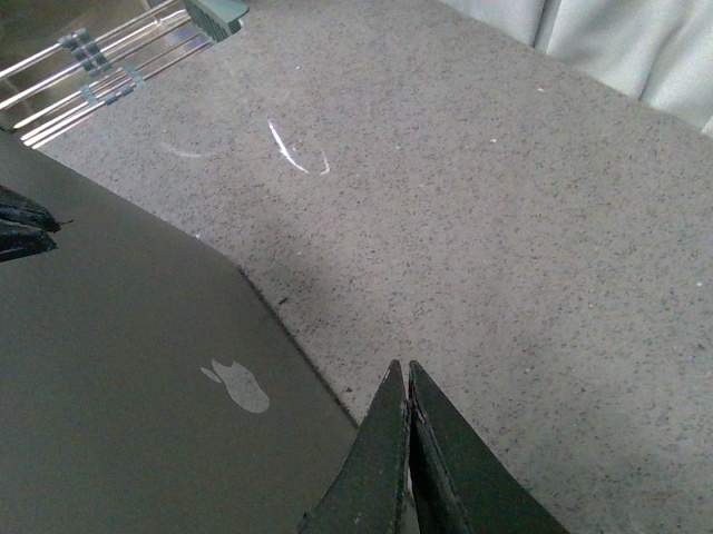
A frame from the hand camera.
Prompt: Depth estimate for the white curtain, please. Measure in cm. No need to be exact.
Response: 37 cm.

